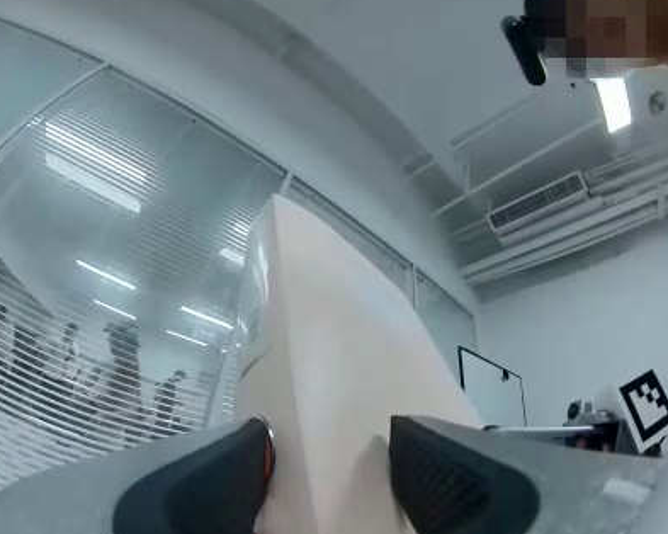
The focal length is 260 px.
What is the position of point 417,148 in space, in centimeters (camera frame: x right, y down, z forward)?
(74.1, -107.1, 217.3)

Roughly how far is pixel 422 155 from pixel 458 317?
1.473m

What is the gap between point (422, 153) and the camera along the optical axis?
2.204 m

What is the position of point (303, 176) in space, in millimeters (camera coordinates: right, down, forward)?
(-163, -491, 1349)

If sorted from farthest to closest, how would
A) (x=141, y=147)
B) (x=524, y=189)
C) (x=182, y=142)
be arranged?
1. (x=524, y=189)
2. (x=182, y=142)
3. (x=141, y=147)

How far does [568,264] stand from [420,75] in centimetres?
212.9

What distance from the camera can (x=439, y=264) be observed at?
2.095 m

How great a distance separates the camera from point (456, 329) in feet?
6.250

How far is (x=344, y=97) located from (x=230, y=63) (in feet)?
3.067

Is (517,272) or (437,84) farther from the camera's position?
(517,272)

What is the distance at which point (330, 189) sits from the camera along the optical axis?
57.88 inches

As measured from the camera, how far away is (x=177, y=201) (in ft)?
2.845

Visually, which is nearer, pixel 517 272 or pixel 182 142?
pixel 182 142

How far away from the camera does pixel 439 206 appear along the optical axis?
257.5 cm

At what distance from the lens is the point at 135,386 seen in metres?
0.571

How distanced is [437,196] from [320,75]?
1559mm

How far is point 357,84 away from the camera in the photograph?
181.2 cm
